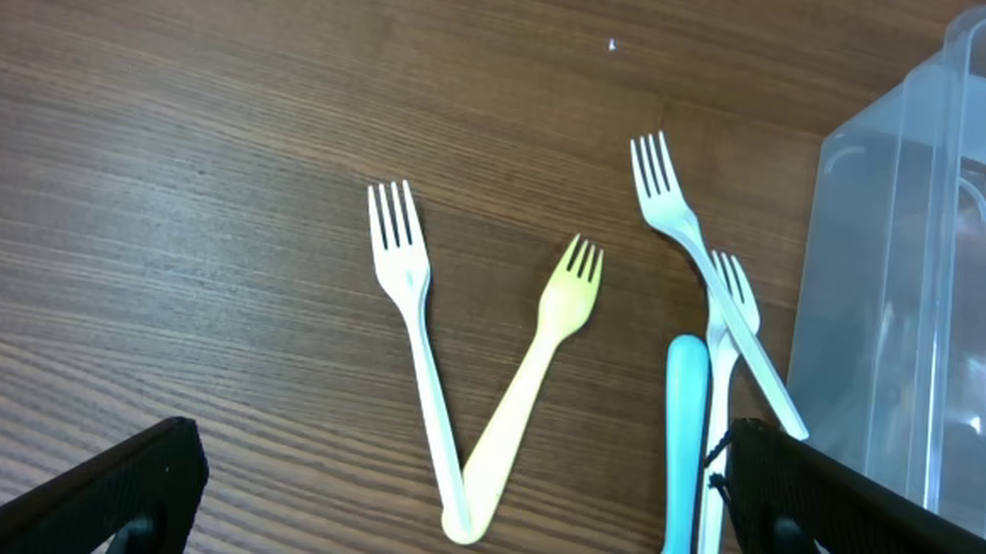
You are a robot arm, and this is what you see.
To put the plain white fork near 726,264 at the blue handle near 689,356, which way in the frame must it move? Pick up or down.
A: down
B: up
A: down

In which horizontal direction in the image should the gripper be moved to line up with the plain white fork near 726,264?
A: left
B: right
B: right

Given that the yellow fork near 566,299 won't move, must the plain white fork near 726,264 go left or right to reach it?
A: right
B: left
B: left

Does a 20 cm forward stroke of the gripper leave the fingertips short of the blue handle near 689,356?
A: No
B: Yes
A: No

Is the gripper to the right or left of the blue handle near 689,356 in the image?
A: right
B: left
B: left

